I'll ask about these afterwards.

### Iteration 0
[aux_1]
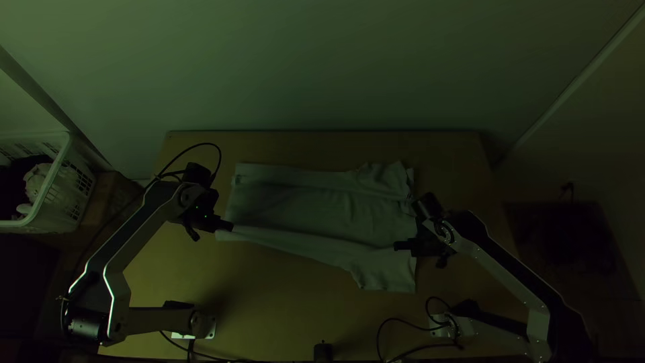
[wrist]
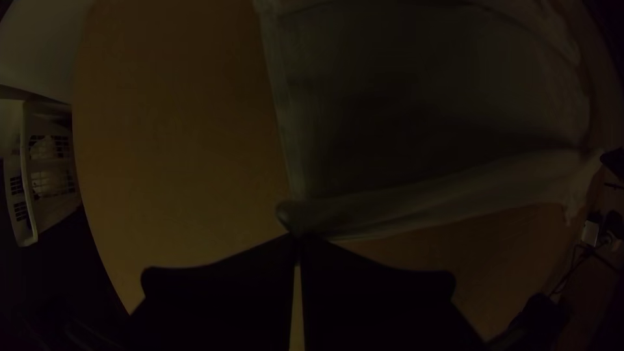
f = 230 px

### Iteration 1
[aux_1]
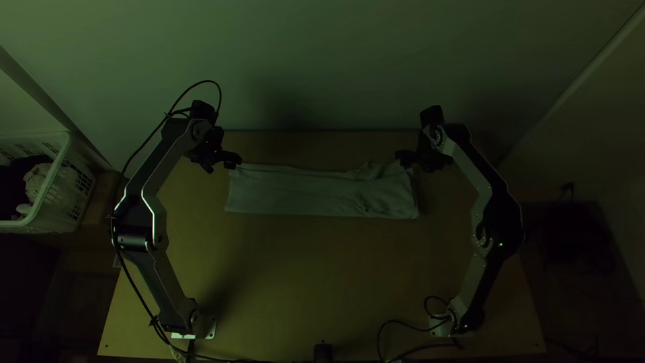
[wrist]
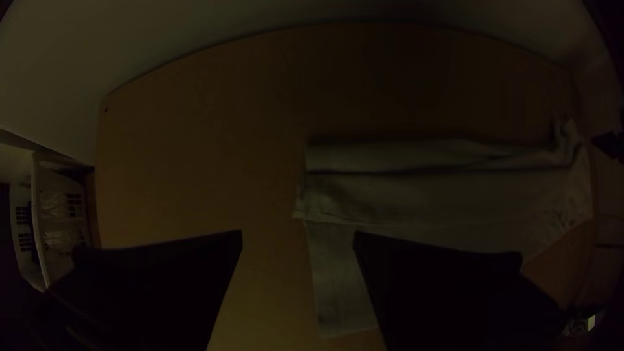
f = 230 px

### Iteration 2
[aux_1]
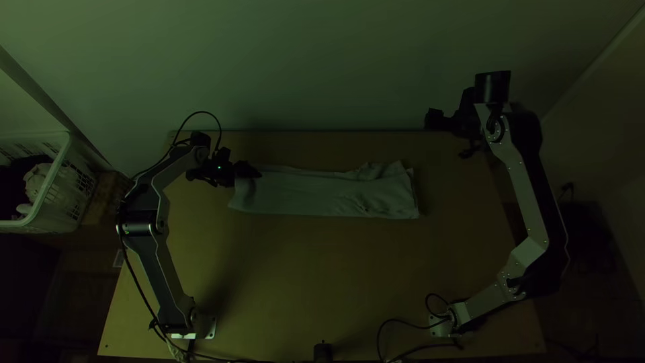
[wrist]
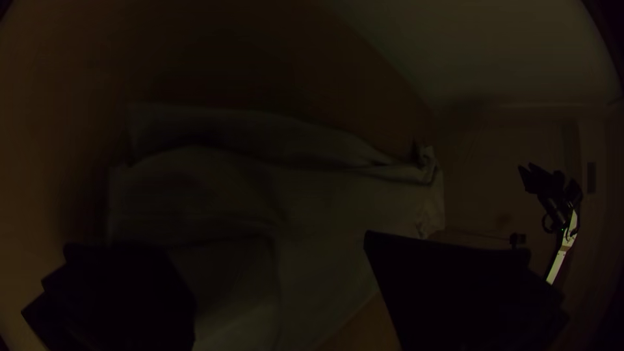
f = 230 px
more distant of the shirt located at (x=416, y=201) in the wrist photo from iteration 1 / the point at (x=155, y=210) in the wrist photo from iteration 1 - The point at (x=155, y=210) in the wrist photo from iteration 1.
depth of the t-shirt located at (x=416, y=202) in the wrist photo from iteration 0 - 16 cm.
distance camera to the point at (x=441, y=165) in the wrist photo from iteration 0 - 16 cm.
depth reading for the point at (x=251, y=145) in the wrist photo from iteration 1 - 22 cm.
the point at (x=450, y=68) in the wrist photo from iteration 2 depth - 43 cm.
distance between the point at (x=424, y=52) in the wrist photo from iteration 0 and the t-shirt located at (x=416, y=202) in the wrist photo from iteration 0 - 13 cm.
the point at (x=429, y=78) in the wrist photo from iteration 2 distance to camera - 51 cm.
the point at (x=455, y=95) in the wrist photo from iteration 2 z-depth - 62 cm.
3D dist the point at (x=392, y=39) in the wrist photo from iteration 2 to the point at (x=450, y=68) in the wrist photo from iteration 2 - 23 cm.
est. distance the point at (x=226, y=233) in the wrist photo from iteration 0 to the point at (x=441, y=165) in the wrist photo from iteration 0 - 20 cm.
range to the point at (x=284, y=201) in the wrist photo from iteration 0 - 18 cm.
